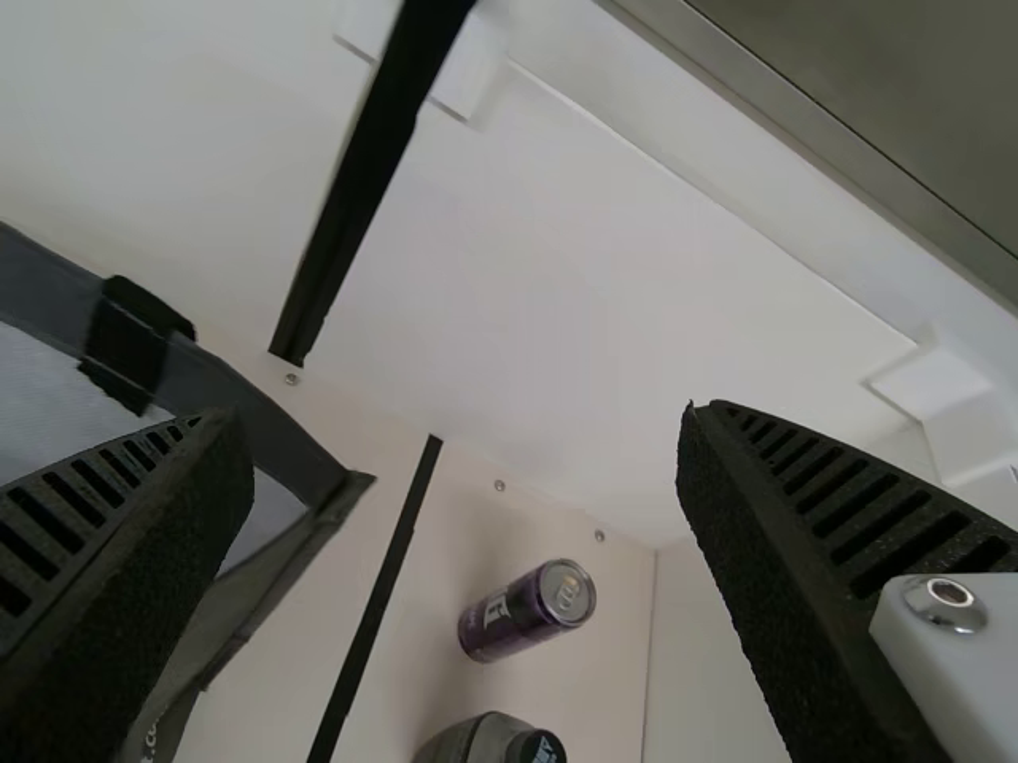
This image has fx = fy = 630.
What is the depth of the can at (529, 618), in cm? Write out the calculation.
Real size: about 5.3 cm
Opposite edges: (511, 583), (541, 641)
Size in the image = sqrt((541 - 511)^2 + (641 - 583)^2) = 65 px
Distance from the camera = focal length * real size / size in the image = 630 * 5.3 / 65 = 51.4 cm
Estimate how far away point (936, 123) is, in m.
0.513
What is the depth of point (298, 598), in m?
0.547
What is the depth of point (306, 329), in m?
0.624
